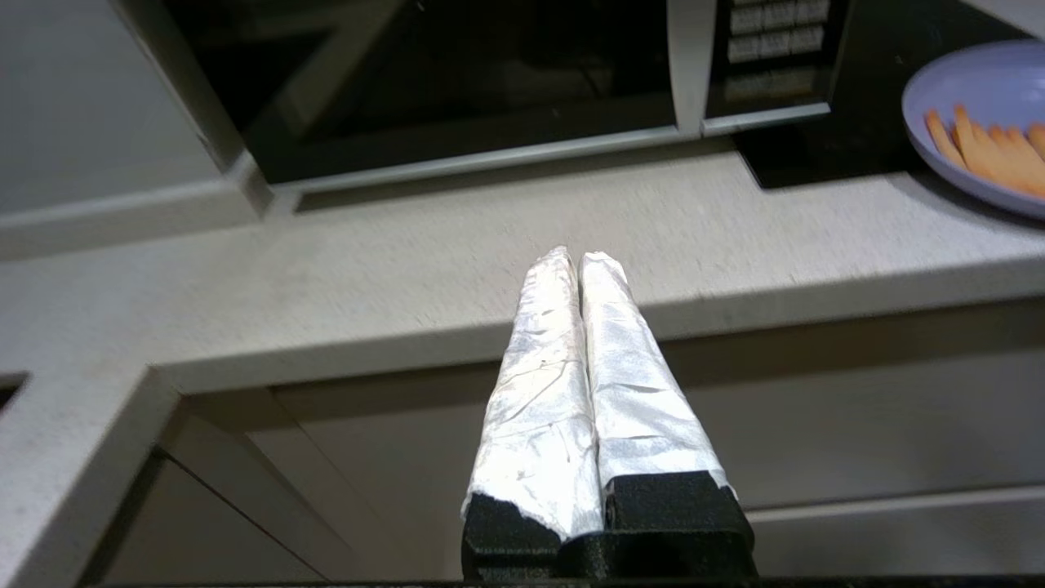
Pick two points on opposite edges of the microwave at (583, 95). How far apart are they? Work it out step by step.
Physical size ≈ 49.3 cm
Edges: (212, 95), (830, 95)
Size in the image = 830 − 212 = 618 px
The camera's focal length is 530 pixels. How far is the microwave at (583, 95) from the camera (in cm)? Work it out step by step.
Depth = focal length × physical size / size in the image = 530 × 49.3 / 618 = 42.3 cm
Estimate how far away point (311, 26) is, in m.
0.389
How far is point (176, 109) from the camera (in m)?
0.453
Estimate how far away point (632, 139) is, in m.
0.444
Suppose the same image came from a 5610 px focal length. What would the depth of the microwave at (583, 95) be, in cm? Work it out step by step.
Depth = focal length × physical size / size in the image = 5610 × 49.3 / 618 = 447.5 cm
